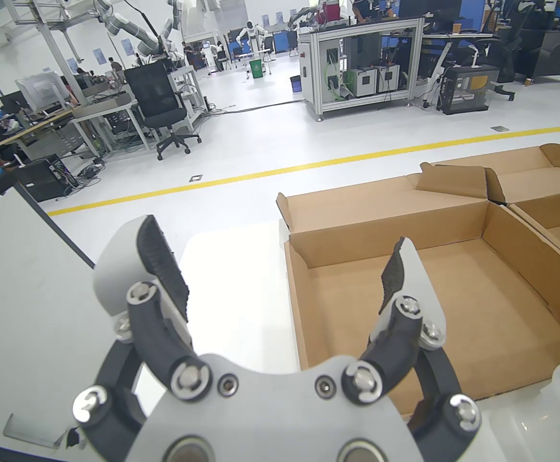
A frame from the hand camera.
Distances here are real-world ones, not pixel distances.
measured distance the spot at (100, 339) to the spot at (106, 138): 3.93 metres
the spot at (185, 153) compared to the spot at (106, 138), nearer: The spot at (185, 153)
camera range to the spot at (383, 137): 2.23 metres
the spot at (100, 339) depth from viewpoint: 0.52 metres
the spot at (510, 115) camera distance: 2.21 metres
lens-to-spot at (55, 408) distance: 0.37 metres
3D distance between the spot at (55, 408) and the spot at (185, 153): 2.87 metres
depth of the spot at (461, 90): 2.36 metres
